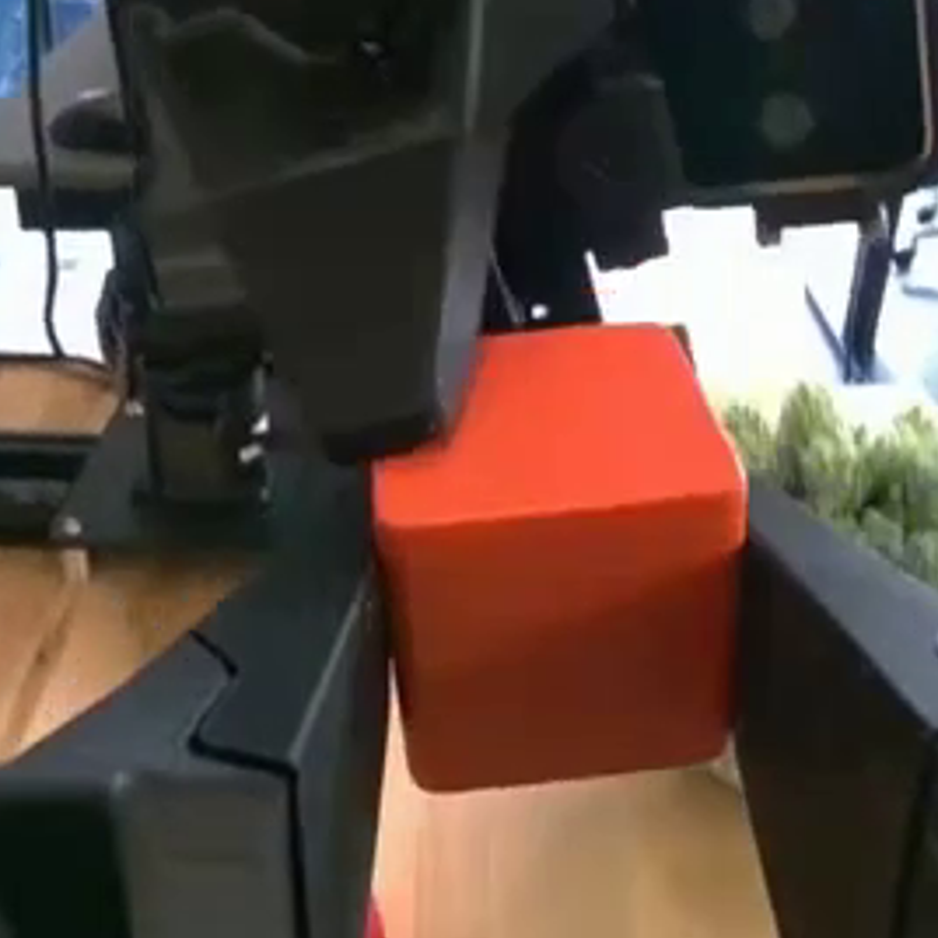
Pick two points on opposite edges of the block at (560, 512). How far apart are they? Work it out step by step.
Physical size ≈ 4.2 cm
Edge pixels: (541, 334), (590, 776)
Size in pixels = √((590 − 541)² + (776 − 334)²) = 445 px
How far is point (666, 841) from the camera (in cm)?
39.3
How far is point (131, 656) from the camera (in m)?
0.470
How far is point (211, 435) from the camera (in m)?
0.519
